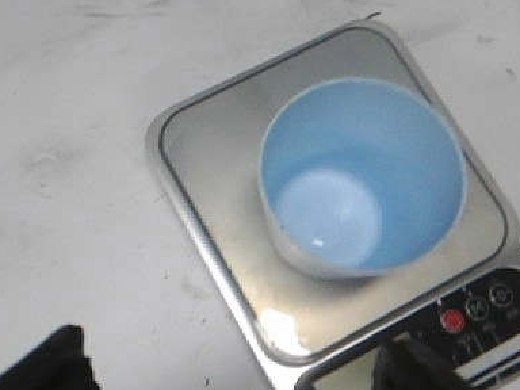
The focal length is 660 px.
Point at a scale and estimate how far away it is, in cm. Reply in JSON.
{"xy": [473, 298], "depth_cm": 33.1}
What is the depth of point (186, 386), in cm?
33.5
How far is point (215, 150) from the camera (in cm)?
32.4
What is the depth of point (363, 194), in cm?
32.1
